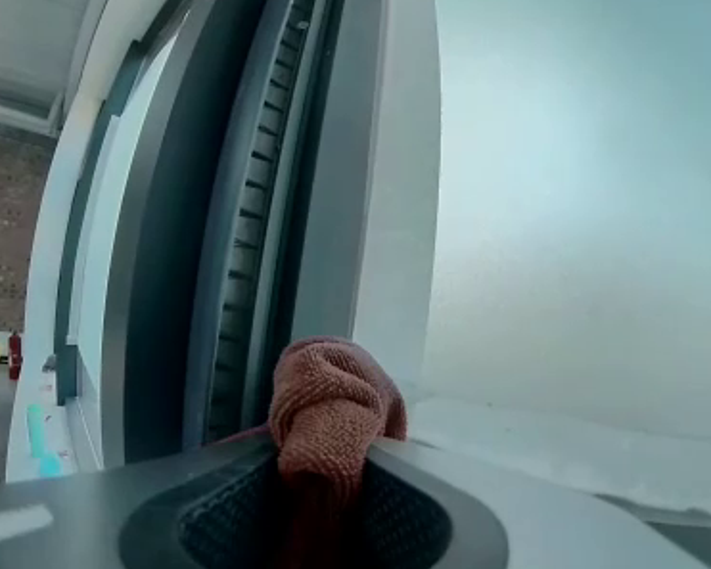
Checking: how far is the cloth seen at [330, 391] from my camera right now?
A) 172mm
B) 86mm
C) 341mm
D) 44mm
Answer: B
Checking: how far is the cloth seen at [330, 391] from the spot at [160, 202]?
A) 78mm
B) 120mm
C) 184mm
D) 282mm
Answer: B
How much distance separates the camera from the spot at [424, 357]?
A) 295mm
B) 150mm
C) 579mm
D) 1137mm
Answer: B
